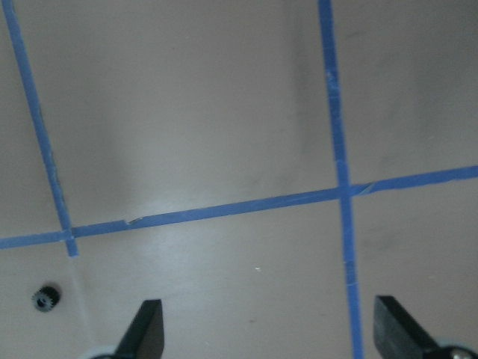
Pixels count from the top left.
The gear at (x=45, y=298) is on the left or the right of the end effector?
From what I can see, left.

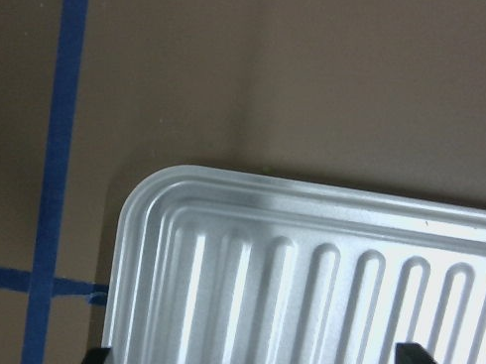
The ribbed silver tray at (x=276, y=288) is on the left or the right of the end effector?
From what I can see, right.

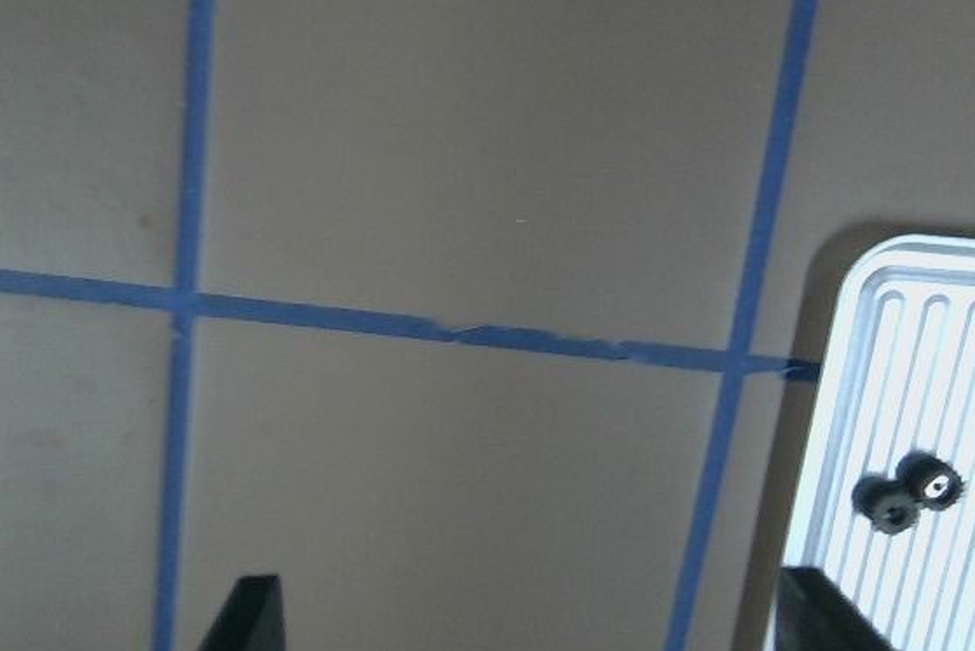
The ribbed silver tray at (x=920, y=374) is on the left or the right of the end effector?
From what I can see, right.

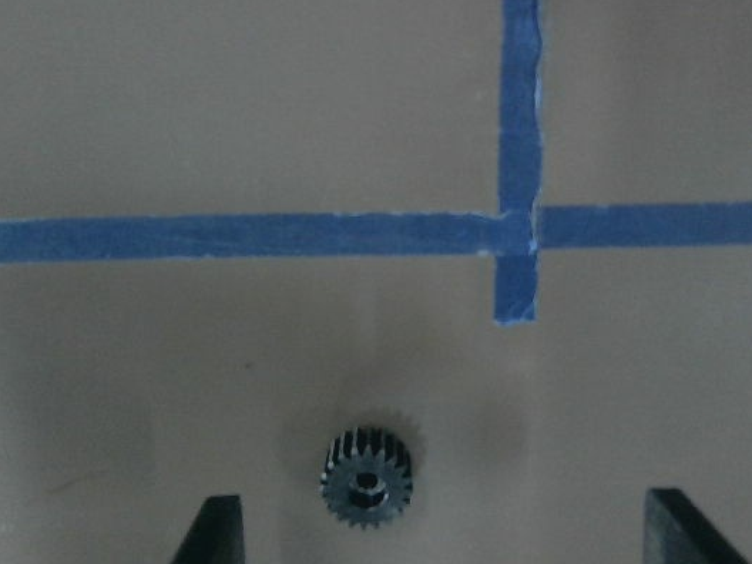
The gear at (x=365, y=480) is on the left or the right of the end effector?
From what I can see, left.

